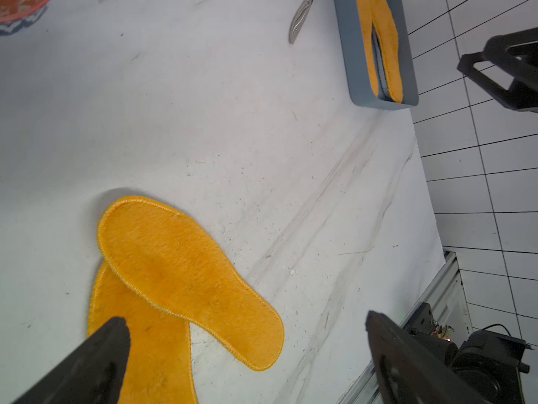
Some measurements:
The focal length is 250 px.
From the tips of the fingers, how far is it to the blue-grey storage box @ (364, 97), in centimeters?
42.7 cm.
In a straight line, how far is the knife @ (303, 10) from the fingertips, in centimeters?
43.6 cm.
